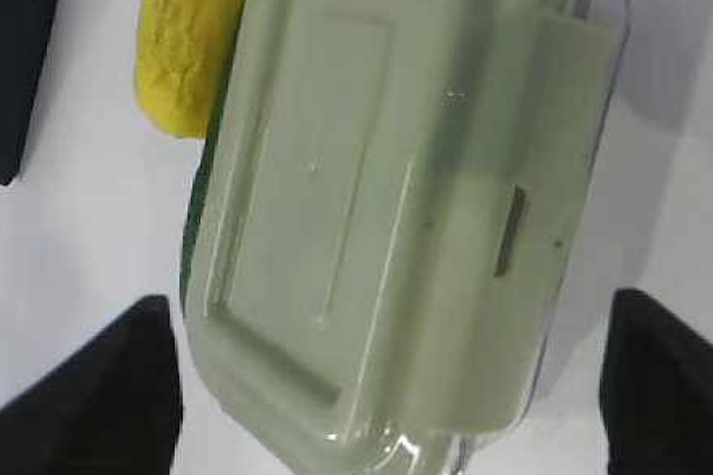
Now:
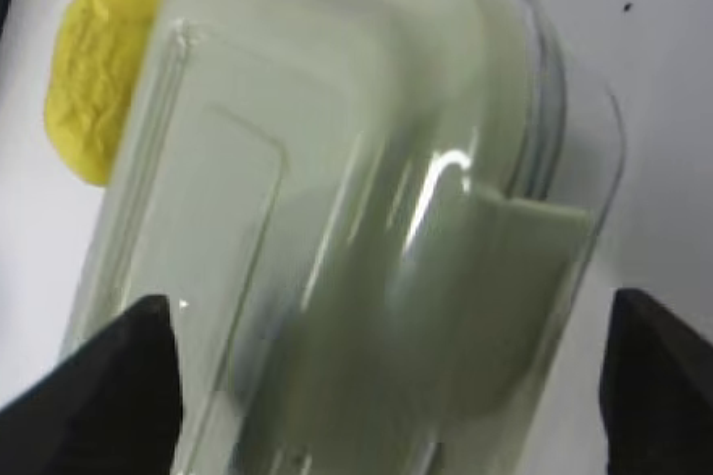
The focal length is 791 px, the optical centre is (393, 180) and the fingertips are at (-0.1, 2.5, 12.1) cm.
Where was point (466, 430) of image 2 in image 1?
[542, 187]
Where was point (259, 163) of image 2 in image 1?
[368, 42]
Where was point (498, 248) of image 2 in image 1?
[557, 51]
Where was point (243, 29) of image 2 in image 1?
out of view
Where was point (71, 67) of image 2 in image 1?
[158, 36]
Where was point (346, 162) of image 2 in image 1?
[442, 22]
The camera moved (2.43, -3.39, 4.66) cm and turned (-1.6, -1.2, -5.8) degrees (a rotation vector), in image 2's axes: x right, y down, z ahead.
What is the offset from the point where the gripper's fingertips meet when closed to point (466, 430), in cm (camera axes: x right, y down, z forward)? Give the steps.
Same point in image 1: (542, 187)
Lens distortion: small
With the camera's turn undone = (542, 187) rotated by (1.6, 1.2, 5.8) degrees = (559, 181)
Shift in y = 181 - 430 = -249 px
Pixels from centre = 181 - 180 = 1 px
Depth = (focal length * move down - pixels from centre * move ahead) / shift = (791 * (-3.39) - 1 * 4.66) / (-249) = (-2681.49 - 4.66) / (-249) = -2686.15 / (-249) = 10.8 cm
Right of the camera = (x - centre x) * depth / focal length = (466 - 393) * 10.8 / 791 = 1.0 cm
Down from the camera = (y - centre y) * depth / focal length = (430 - 180) * 10.8 / 791 = 3.4 cm
From the fingertips = (right, down, depth) - fingertips = (1.0, 3.4, 10.8) - (-0.1, 2.5, 12.1) = (1.1, 0.9, -1.3) cm
Between the fingers? yes
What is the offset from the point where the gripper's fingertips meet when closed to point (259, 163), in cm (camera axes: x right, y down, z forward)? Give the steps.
Same point in image 1: (368, 42)
Lens distortion: small
With the camera's turn undone = (368, 42) rotated by (1.6, 1.2, 5.8) degrees = (400, 18)
Shift in y = 18 - 163 = -145 px
Pixels from centre = 18 - 180 = -162 px
Depth = (focal length * move down - pixels from centre * move ahead) / shift = (791 * (-3.39) - (-162) * 4.66) / (-145) = (-2681.49 - (-754.92)) / (-145) = -1926.57 / (-145) = 13.3 cm
Right of the camera = (x - centre x) * depth / focal length = (259 - 393) * 13.3 / 791 = -2.3 cm
Down from the camera = (y - centre y) * depth / focal length = (163 - 180) * 13.3 / 791 = -0.3 cm
From the fingertips = (right, down, depth) - fingertips = (-2.3, -0.3, 13.3) - (-0.1, 2.5, 12.1) = (-2.2, -2.8, 1.2) cm
Between the fingers? no
